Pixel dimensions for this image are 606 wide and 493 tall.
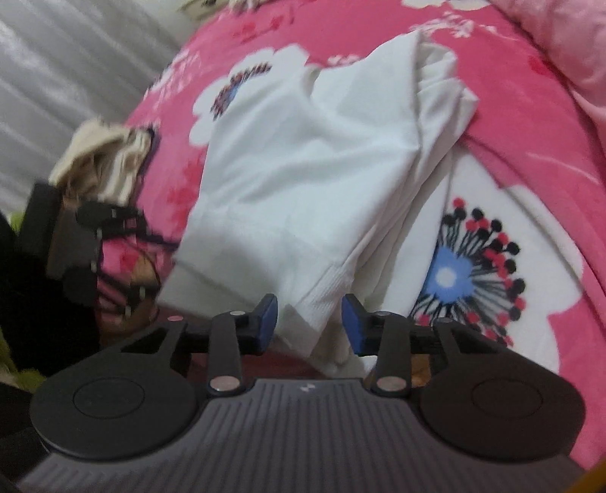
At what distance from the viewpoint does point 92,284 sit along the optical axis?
232mm

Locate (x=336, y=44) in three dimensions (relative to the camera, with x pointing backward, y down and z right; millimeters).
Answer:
(-354, -282, 45)

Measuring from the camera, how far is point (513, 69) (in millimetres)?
203

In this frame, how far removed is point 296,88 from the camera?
256 mm

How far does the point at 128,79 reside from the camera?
3.928 feet

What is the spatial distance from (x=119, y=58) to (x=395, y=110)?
1656mm

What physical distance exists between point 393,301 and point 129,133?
0.549 metres

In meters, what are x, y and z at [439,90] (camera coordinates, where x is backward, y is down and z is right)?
(-0.183, -0.111, 0.104)

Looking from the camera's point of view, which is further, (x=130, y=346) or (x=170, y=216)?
(x=170, y=216)

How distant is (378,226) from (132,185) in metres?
0.457

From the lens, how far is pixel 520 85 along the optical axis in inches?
7.67

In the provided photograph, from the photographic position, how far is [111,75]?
43.17 inches

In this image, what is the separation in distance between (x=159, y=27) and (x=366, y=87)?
180.8 centimetres

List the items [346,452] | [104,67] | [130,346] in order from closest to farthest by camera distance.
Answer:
1. [346,452]
2. [130,346]
3. [104,67]

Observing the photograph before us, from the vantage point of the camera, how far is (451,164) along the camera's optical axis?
211 mm

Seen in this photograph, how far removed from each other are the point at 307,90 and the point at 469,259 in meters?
0.214

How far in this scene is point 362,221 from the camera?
0.180 metres

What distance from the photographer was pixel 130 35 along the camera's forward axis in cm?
108.2

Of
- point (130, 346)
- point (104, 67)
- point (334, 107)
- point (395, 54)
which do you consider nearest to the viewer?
point (130, 346)

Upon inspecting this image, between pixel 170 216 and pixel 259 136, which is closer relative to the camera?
pixel 259 136

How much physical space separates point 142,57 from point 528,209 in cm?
181.5

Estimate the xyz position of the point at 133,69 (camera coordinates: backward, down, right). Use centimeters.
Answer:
(-117.6, -92.5, -97.4)

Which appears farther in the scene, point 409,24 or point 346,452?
point 409,24
